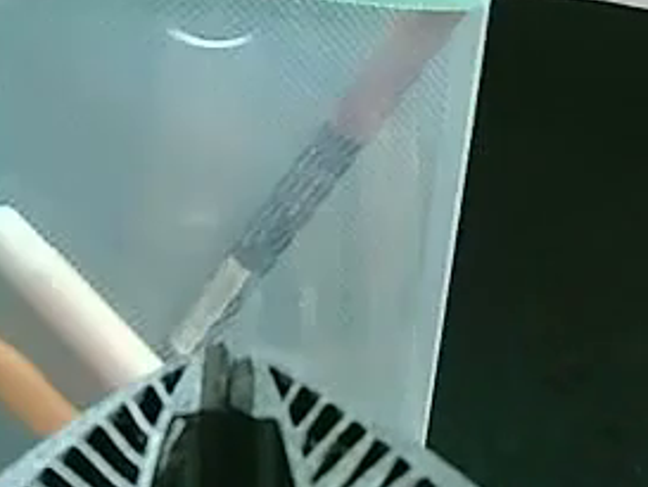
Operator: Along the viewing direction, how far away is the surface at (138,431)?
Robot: 12.1 cm
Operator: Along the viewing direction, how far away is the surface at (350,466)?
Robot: 11.0 cm
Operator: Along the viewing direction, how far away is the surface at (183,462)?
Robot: 12.2 cm
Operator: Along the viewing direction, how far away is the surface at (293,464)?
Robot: 11.2 cm
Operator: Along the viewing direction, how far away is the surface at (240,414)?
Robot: 12.7 cm
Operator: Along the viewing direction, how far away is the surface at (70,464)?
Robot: 11.4 cm
